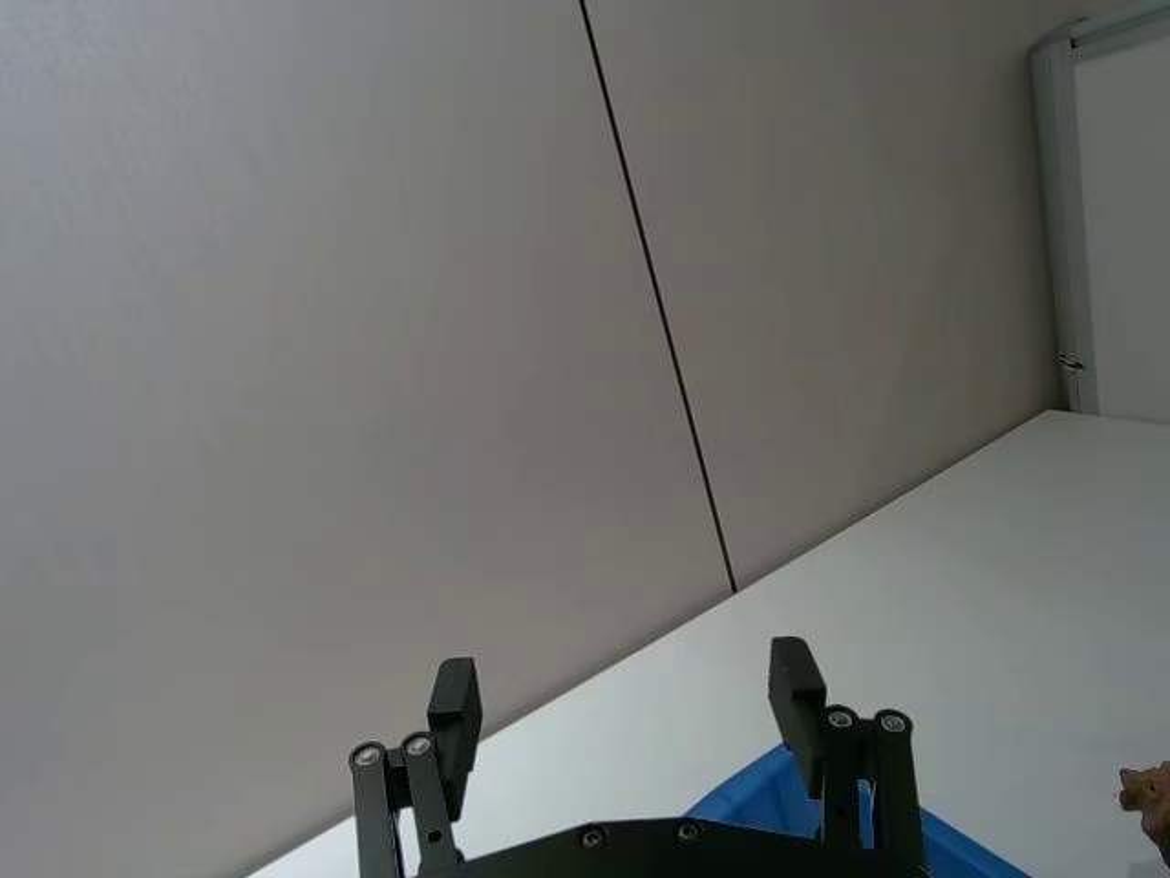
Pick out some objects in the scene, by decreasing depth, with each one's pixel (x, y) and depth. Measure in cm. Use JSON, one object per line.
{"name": "whiteboard", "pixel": [1103, 94], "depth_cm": 61.1}
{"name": "blue plastic bin", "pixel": [768, 794], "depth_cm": 33.1}

